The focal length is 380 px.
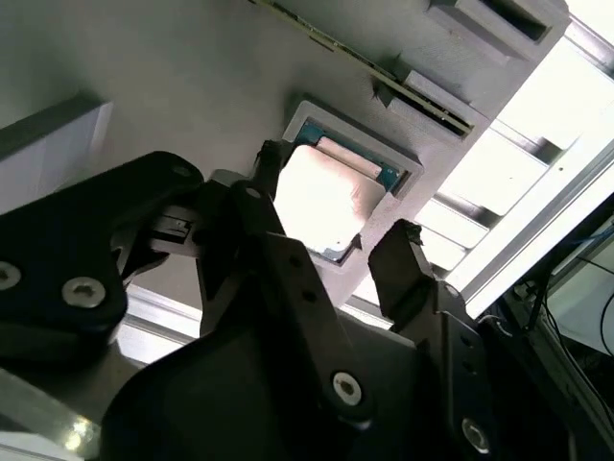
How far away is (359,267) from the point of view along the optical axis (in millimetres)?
199

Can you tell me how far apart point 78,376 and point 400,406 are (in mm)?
56

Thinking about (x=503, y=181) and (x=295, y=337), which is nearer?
(x=295, y=337)

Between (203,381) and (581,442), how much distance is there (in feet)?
0.26

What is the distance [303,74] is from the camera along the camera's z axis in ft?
0.49

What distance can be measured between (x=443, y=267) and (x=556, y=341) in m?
1.04

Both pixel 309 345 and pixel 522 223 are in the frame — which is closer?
pixel 309 345

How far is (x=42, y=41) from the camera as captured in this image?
0.473 ft

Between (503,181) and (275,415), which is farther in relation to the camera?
(503,181)

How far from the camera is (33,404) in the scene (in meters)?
0.06

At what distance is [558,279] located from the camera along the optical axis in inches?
43.80

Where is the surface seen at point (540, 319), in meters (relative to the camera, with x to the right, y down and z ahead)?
(0.633, 0.243, 1.014)

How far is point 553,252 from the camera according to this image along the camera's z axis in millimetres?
1017

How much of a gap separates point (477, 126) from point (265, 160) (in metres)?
0.09

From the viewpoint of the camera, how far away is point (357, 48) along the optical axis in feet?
0.47

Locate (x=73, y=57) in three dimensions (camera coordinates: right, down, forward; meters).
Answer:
(-0.090, -0.067, 0.147)

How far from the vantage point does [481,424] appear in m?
0.07

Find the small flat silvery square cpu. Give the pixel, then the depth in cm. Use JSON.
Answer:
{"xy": [322, 196], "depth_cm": 16.1}
